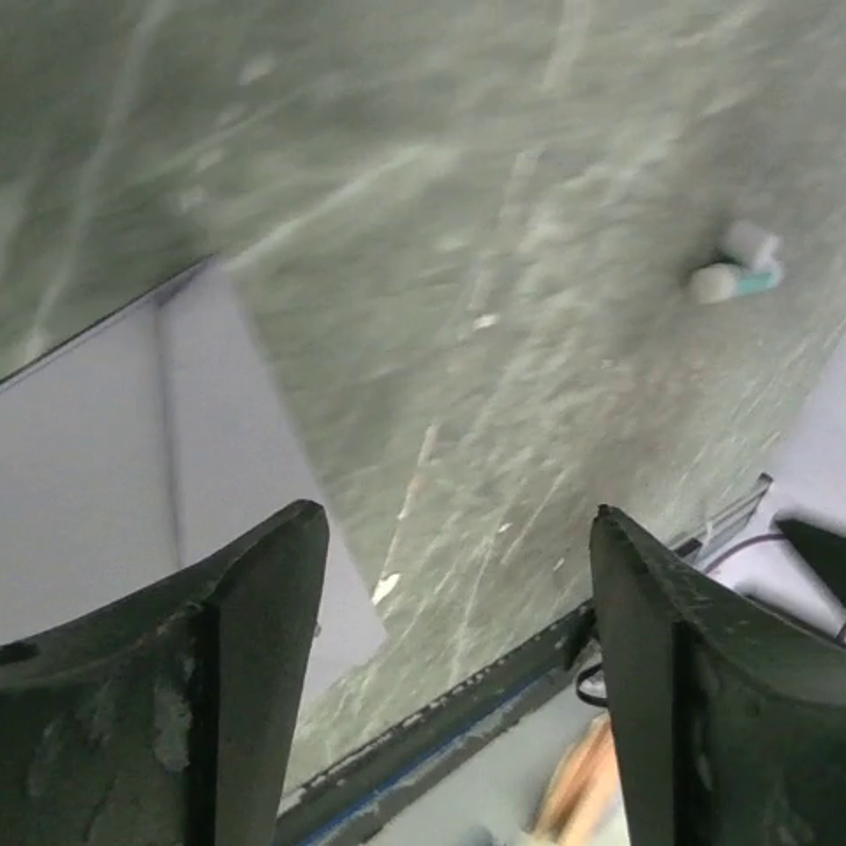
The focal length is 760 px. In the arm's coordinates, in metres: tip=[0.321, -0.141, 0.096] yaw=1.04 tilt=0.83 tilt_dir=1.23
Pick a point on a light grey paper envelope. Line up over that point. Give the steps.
Light grey paper envelope: at (122, 457)
Going straight down, the gripper lands at: (224, 345)
Error right in the picture ≈ -0.032 m
Error up in the picture ≈ -0.017 m
Picture right, in the arm's axes = (cos(yaw), sin(yaw)) = (cos(1.04), sin(1.04)) = (0.506, 0.862)
Picture up, in the arm's axes = (-sin(yaw), cos(yaw)) = (-0.862, 0.506)
Move = error right × picture right + error up × picture up = -0.032 × (0.506, 0.862) + (-0.017) × (-0.862, 0.506) = (-0.002, -0.036) m
Target = tip + move = (0.321, -0.141) + (-0.002, -0.036) = (0.319, -0.177) m
Distance to move = √((-0.002)² + (-0.036)²) = 0.036 m
Lined up before moving (within 0.02 m)? 0.036 ≥ 0.02, so no
